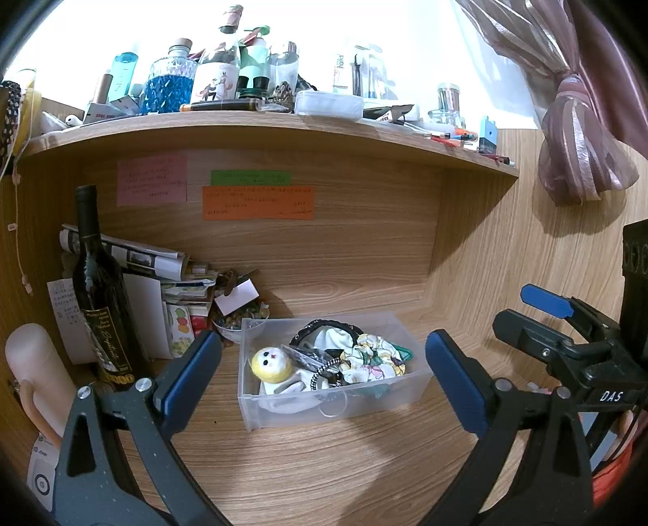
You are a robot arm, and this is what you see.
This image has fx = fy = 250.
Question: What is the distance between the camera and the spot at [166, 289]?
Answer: 12.1 inches

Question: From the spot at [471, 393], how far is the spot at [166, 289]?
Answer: 14.6 inches

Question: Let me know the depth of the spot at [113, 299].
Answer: 8.0 inches

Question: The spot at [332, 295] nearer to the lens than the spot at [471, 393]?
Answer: no

